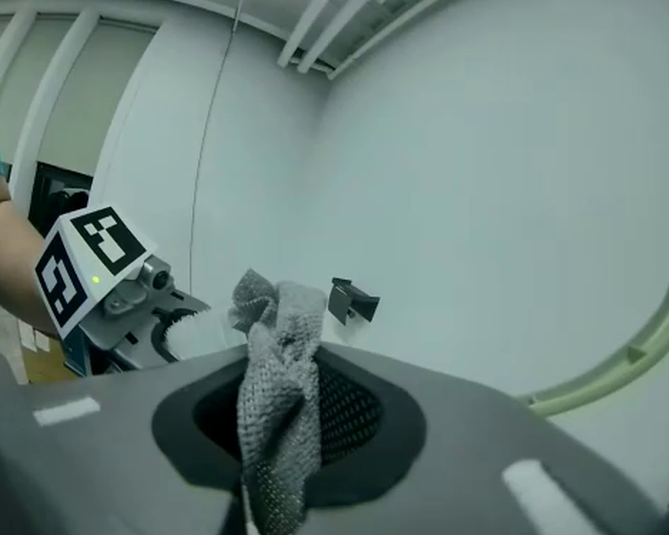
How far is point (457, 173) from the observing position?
0.585m

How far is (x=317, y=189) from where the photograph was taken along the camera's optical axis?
1.331 meters

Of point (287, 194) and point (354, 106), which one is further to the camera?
point (287, 194)

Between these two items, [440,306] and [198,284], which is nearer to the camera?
[440,306]

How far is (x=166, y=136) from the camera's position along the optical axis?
1.053 metres

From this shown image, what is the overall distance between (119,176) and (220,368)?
70.97 inches

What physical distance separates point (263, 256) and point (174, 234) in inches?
27.59

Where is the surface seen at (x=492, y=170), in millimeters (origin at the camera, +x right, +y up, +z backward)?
(444, 246, -495)

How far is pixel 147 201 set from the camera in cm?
112.3

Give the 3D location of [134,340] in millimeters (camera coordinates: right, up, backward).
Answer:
(-151, -64, -124)

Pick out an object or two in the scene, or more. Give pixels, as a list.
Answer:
- bunched grey cloth (277,424)
- curved handle (648,331)

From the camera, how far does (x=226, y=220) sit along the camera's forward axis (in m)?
1.444

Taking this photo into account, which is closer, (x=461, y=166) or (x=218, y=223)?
(x=461, y=166)

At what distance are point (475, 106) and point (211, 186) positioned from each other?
5.200 ft

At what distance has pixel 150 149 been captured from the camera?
3.356 feet

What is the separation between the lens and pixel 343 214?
1.056m

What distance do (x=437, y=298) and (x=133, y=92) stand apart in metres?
2.159

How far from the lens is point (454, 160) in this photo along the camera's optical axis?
59.4 centimetres
